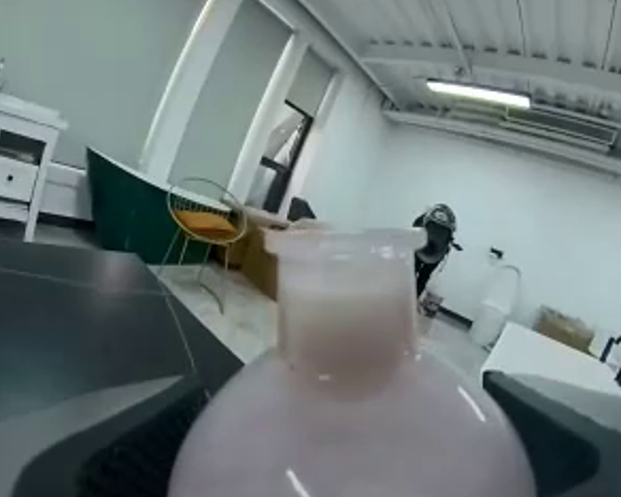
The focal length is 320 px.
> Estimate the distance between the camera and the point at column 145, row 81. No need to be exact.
2.2 meters
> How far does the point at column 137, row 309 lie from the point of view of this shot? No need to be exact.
0.3 meters
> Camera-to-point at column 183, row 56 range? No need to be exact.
2.3 meters
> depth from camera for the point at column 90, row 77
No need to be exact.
1.9 meters
